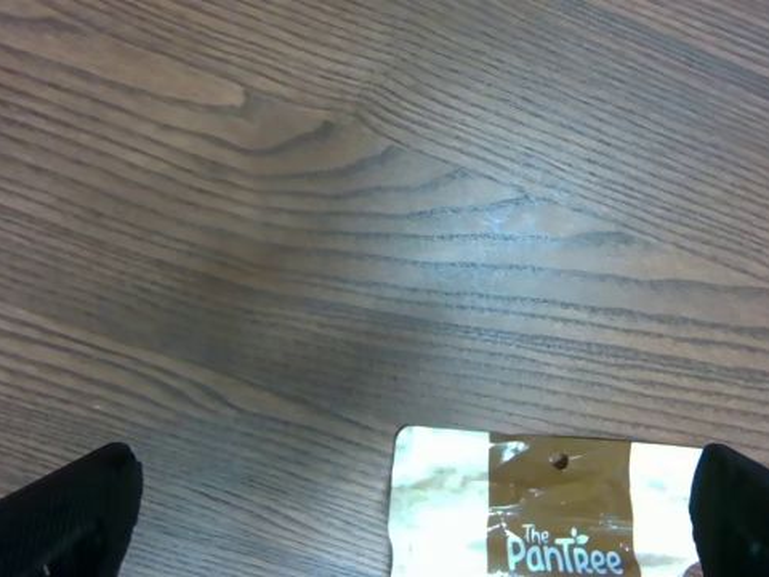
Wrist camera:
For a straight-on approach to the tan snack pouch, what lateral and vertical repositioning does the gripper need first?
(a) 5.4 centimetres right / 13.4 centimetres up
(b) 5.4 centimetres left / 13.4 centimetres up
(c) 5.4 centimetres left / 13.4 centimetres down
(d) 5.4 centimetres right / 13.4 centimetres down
(d)
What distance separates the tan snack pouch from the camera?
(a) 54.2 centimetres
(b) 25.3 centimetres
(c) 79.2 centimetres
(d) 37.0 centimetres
(b)
